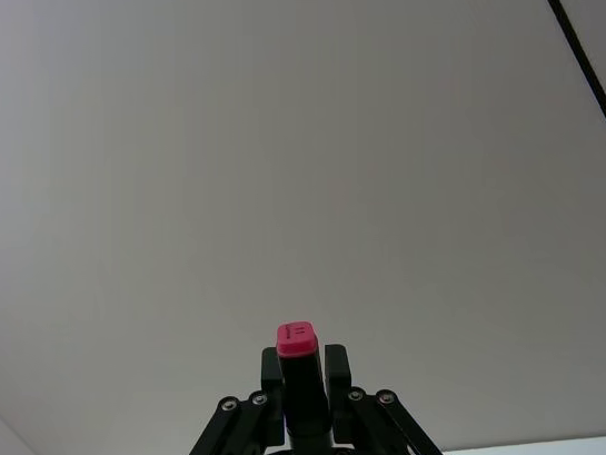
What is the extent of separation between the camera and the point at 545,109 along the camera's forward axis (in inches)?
9.06

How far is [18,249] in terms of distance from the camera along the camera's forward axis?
0.48 m

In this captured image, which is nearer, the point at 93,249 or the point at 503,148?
the point at 503,148

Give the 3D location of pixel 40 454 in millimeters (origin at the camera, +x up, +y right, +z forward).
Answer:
(-427, -493, 800)

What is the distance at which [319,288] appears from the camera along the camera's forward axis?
34.8 centimetres

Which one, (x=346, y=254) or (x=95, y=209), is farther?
(x=95, y=209)

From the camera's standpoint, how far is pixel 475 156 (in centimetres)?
25.5

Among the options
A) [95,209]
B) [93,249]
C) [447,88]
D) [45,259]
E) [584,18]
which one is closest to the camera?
[584,18]

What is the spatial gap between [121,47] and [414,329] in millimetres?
296

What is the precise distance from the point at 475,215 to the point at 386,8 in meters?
0.13

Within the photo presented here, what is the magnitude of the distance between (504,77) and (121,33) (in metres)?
0.24

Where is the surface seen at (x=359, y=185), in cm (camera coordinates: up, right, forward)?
(2.8, 3.7, 29.0)

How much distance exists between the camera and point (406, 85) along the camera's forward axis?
24.8 centimetres

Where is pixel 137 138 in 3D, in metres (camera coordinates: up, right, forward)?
(0.070, -0.130, 0.340)

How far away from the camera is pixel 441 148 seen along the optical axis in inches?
10.21

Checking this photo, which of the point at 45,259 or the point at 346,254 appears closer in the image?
the point at 346,254

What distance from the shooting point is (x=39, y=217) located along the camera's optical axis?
43.6 cm

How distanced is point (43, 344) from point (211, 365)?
10.76 inches

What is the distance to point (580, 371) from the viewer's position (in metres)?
0.30

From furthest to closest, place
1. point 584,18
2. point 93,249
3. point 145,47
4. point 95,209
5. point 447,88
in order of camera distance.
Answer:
point 93,249
point 95,209
point 145,47
point 447,88
point 584,18

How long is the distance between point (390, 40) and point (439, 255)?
14.0 centimetres

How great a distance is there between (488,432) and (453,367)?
0.07m

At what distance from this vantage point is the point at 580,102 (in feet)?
0.73
